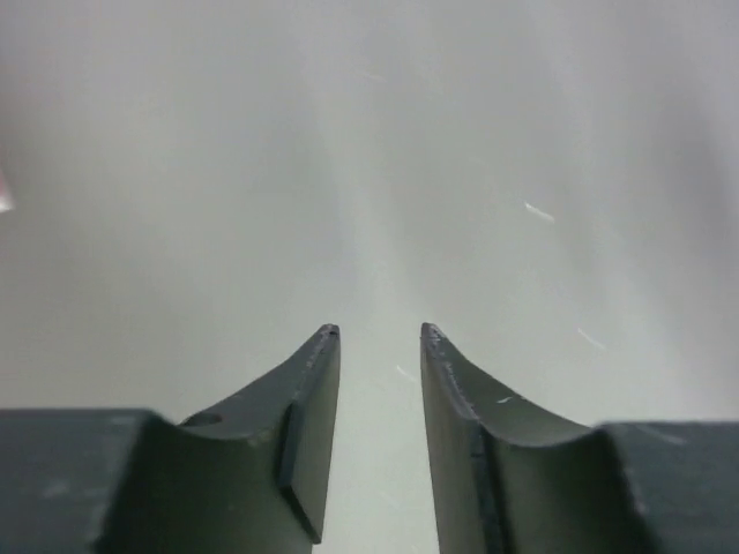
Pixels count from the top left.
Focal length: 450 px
- What depth would a depth sensor at the camera report for the spot at (562, 46)?
- around 344 millimeters
- Need depth of the spot at (536, 174) from the camera.
- around 345 millimeters
- How far off is the spot at (305, 112) from whoever took this picture?
- around 311 millimeters
- Could you estimate how far the spot at (708, 37) is from the camera?
- around 366 millimeters
- In this photo, does the spot at (431, 230) lie less than 260 millimeters from the point the shot was taken from?
- no
- Please give distance of the spot at (536, 174) from the spot at (640, 199).
- around 94 millimeters
- How far is the spot at (156, 202) from me, looking through this camera?
- around 296 millimeters
- Estimate depth: the spot at (640, 199).
- around 362 millimeters
